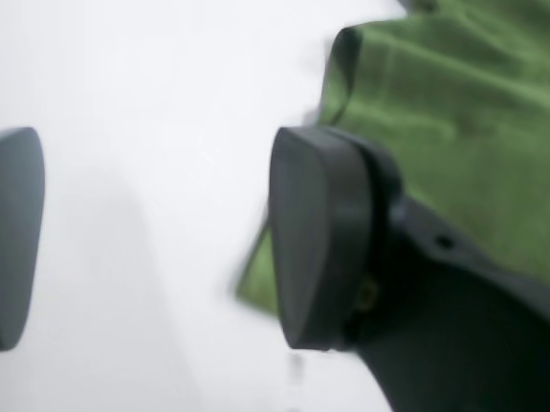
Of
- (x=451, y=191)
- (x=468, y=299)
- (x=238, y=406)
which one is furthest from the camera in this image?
(x=451, y=191)

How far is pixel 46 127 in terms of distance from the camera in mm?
232

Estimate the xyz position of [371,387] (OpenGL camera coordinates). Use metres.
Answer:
(0.030, -0.060, -0.182)

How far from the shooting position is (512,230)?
211 mm

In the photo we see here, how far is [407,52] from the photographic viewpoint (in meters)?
0.255

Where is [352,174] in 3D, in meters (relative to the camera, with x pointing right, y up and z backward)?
(0.012, 0.005, -0.088)

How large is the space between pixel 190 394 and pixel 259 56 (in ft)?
0.536

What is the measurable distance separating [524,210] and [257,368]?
0.382ft

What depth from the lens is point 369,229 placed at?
0.280ft

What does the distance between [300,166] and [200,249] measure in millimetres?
113

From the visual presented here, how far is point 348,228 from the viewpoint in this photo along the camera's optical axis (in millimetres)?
85

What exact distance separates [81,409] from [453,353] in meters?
0.136

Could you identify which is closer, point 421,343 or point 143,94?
point 421,343

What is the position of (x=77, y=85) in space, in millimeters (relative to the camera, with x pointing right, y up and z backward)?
(-99, 61, -247)

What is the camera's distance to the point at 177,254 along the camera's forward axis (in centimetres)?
20.1

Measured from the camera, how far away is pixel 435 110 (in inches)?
9.50

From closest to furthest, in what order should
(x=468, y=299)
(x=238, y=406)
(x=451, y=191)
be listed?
1. (x=468, y=299)
2. (x=238, y=406)
3. (x=451, y=191)

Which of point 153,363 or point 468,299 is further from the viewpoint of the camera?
point 153,363

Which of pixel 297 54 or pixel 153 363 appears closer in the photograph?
pixel 153 363

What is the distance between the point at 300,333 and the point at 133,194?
5.46 inches

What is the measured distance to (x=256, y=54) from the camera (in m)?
0.261

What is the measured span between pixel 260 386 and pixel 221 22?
186mm

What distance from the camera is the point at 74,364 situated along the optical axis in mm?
176
